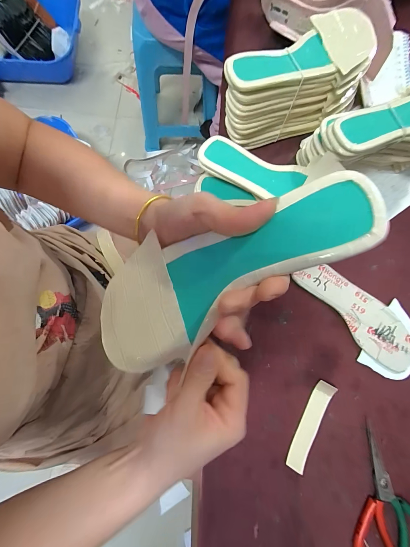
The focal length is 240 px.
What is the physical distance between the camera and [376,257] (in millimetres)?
398

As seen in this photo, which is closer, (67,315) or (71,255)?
(67,315)

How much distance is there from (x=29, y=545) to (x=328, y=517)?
34.6cm

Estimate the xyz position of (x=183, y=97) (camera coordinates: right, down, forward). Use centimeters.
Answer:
(-11.5, -92.2, 125.9)

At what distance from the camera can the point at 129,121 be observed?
1268 millimetres

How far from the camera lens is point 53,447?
36.4 centimetres

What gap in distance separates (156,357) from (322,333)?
0.277 metres

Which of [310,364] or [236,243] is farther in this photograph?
[310,364]

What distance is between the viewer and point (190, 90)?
1.248 m

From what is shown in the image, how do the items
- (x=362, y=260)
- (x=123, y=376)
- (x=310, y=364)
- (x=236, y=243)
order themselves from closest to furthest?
(x=236, y=243) < (x=310, y=364) < (x=362, y=260) < (x=123, y=376)

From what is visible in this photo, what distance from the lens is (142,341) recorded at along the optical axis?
0.201 metres

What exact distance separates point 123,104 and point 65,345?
1.407 meters

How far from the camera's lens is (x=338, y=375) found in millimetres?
353

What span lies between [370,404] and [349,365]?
2.39 inches

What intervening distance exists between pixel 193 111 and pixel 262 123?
1.080 meters

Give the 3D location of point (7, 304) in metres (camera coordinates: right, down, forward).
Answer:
(-0.144, 0.023, 0.176)

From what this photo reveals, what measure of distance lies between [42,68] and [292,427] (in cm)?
175.2

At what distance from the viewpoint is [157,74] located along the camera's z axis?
1173 mm

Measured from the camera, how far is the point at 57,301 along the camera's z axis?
275 mm

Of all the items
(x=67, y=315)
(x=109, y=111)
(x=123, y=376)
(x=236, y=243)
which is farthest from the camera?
(x=109, y=111)

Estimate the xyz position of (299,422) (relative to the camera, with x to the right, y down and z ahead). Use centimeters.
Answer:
(13.4, 21.0, 33.9)

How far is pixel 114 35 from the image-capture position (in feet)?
4.412

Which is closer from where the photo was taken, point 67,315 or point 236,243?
point 236,243
